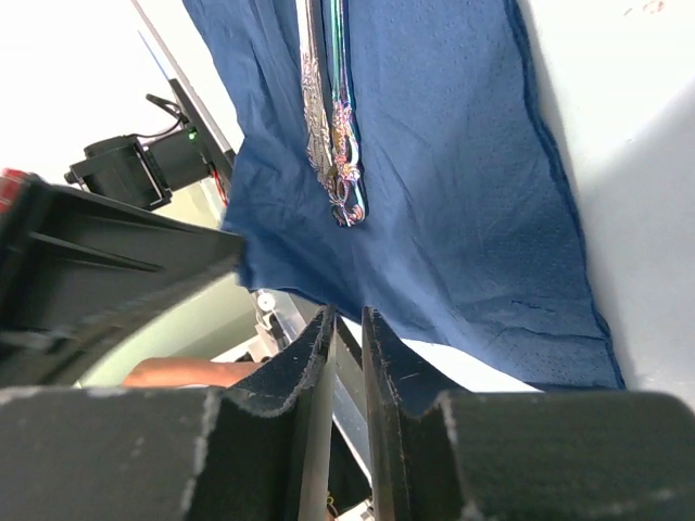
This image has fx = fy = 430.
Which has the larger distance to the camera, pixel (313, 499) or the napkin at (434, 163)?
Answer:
The napkin at (434, 163).
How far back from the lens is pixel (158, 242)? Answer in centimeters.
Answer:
18.5 cm.
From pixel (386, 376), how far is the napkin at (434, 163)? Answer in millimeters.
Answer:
60 mm.
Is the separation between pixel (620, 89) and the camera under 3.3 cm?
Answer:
No.
